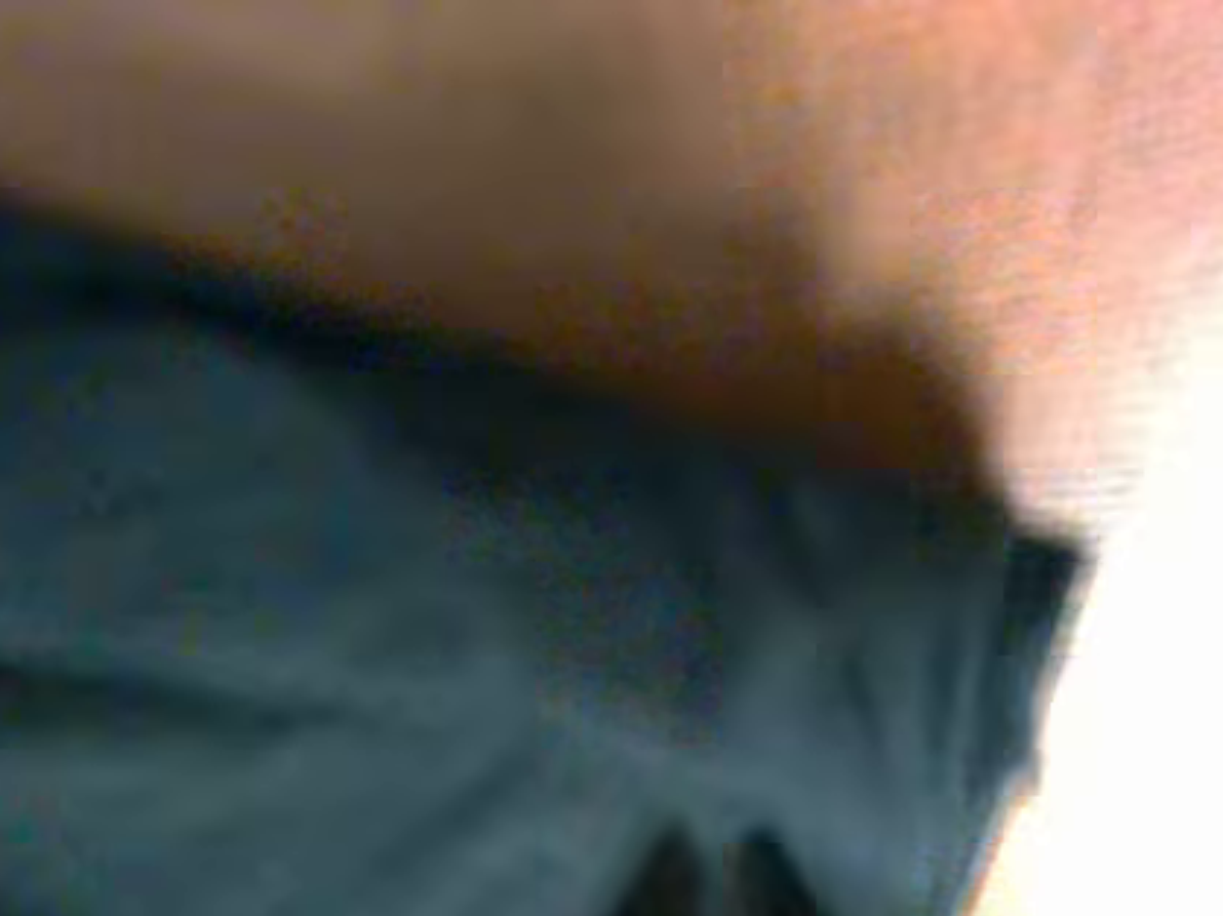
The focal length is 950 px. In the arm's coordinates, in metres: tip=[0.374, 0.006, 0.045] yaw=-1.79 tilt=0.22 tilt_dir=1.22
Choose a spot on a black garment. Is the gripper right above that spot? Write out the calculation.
Black garment: at (302, 630)
Going straight down, the gripper lands at: (782, 650)
Gap right in the picture: about -0.076 m
Gap up in the picture: about -0.005 m (measured in the arm's xy plane; from this camera angle, the point appears above the landing spot)
Picture right, in the arm's axes = (cos(yaw), sin(yaw)) = (cos(-1.79), sin(-1.79)) = (-0.217, -0.976)
Picture up, in the arm's axes = (-sin(yaw), cos(yaw)) = (0.976, -0.217)
Move = gap right * picture right + gap up * picture up = -0.076 * (-0.217, -0.976) + (-0.005) * (0.976, -0.217) = (0.012, 0.075) m
Goal = tip + move = (0.374, 0.006) + (0.012, 0.075) = (0.386, 0.081) m
Length of the move = sqrt(0.012^2 + 0.075^2) = 0.076 m
Lined up (within 0.02 m)? 0.076 >= 0.02, so no
